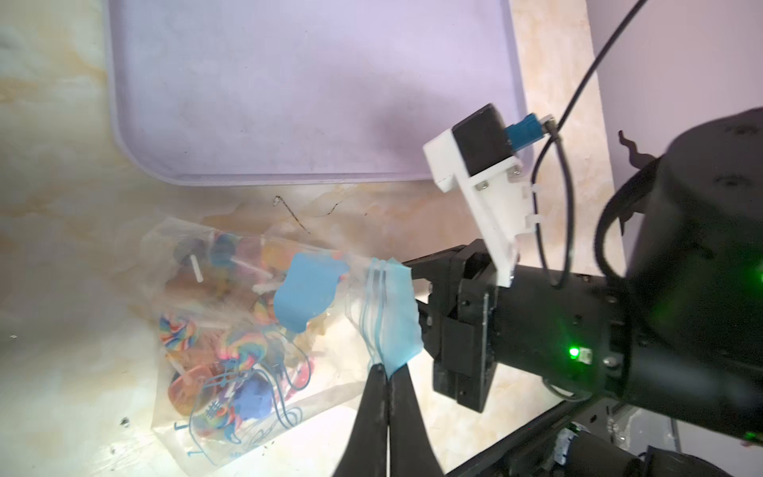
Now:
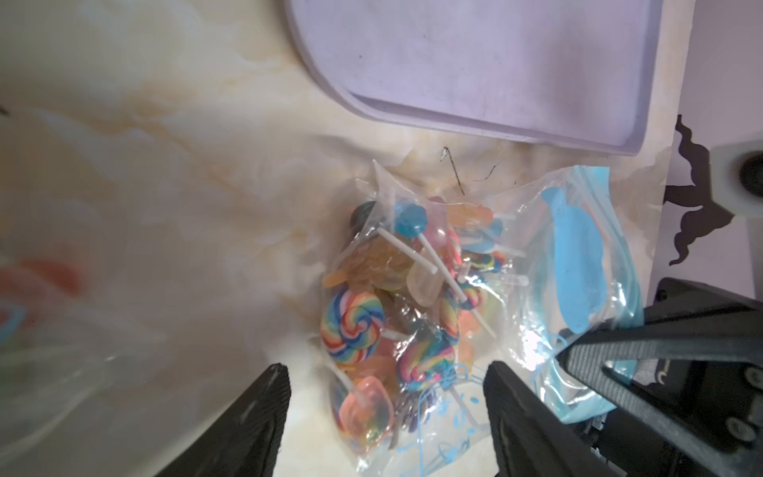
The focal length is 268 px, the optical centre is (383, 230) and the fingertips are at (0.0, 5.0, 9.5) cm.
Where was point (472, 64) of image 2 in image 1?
[294, 136]
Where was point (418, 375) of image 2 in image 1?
[230, 354]
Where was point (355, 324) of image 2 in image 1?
[177, 322]
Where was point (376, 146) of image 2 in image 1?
[207, 203]
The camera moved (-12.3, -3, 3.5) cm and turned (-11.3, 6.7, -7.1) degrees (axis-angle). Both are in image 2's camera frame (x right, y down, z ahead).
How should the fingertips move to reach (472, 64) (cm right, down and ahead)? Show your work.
In image 1: (294, 136)
Lens distortion: small
Without the rotation = (294, 136) rotated by (11.3, -6.7, 7.1) degrees = (264, 50)
Disparity in x = 264 - 472 = -208 px
Pixels from centre = 264 - 383 = -119 px
Depth = (focal length * move right - pixels from centre * move ahead) / disparity = (268 * (-12.3) - (-119) * 3.5) / (-208) = (-3296.4 - (-416.5)) / (-208) = -2879.9 / (-208) = 13.8 cm
Right of the camera ≈ 4.6 cm
Down from the camera ≈ -8.0 cm
Offset = (right, down, depth) - fingertips = (4.6, -8.0, 13.8) - (0.0, 5.0, 9.5) = (4.6, -13.0, 4.3) cm
Between the fingers? no
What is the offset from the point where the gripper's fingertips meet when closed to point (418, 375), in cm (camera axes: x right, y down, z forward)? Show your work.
In image 1: (230, 354)
Lens distortion: small
Without the rotation = (230, 354) rotated by (11.3, -6.7, 7.1) degrees = (185, 280)
Disparity in x = 185 - 418 = -233 px
Pixels from centre = 185 - 383 = -198 px
Depth = (focal length * move right - pixels from centre * move ahead) / disparity = (268 * (-12.3) - (-198) * 3.5) / (-233) = (-3296.4 - (-693)) / (-233) = -2603.4 / (-233) = 11.2 cm
Right of the camera ≈ 1.5 cm
Down from the camera ≈ 5.7 cm
Offset = (right, down, depth) - fingertips = (1.5, 5.7, 11.2) - (0.0, 5.0, 9.5) = (1.5, 0.7, 1.7) cm
Between the fingers? maybe
